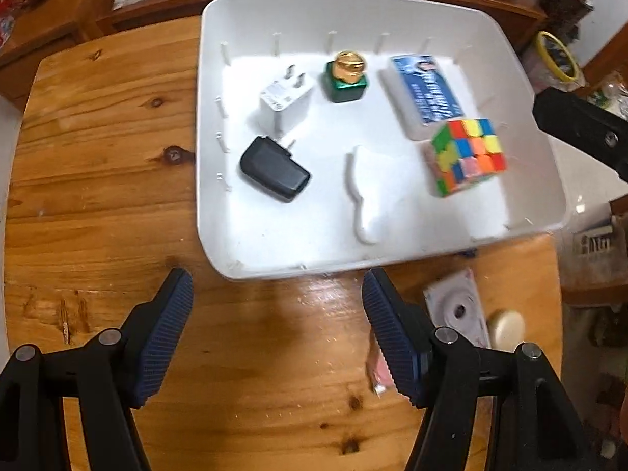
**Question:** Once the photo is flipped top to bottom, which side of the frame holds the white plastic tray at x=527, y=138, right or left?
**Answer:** right

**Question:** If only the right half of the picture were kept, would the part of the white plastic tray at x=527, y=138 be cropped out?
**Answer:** no

